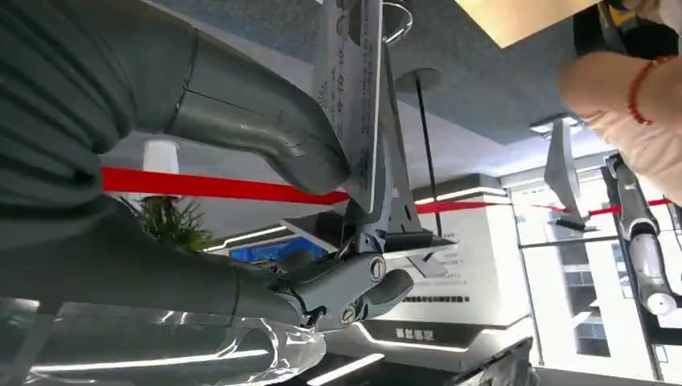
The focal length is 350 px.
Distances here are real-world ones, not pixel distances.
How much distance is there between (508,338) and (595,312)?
4.701ft

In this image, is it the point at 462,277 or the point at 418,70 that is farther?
the point at 462,277

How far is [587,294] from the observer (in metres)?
4.792

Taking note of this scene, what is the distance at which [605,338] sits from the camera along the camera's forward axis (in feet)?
15.152

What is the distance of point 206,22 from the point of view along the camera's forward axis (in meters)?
1.439

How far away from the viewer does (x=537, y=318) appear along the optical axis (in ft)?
16.734

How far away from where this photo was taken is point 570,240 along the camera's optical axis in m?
4.950

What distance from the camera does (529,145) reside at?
3775 millimetres

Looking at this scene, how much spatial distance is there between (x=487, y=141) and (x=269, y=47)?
261.7 centimetres

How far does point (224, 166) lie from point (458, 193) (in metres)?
3.316

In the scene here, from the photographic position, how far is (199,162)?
3.112 m

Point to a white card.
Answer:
(355, 97)

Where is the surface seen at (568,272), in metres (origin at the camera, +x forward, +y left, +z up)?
(4.944, -3.248, -1.103)

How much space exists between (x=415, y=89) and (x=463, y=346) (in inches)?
150.87

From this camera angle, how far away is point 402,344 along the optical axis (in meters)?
5.237

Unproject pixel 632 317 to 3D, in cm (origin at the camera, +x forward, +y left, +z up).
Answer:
(446.2, -377.0, -158.1)

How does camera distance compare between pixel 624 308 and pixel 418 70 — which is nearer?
pixel 418 70

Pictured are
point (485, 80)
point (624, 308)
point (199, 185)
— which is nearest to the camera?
point (199, 185)
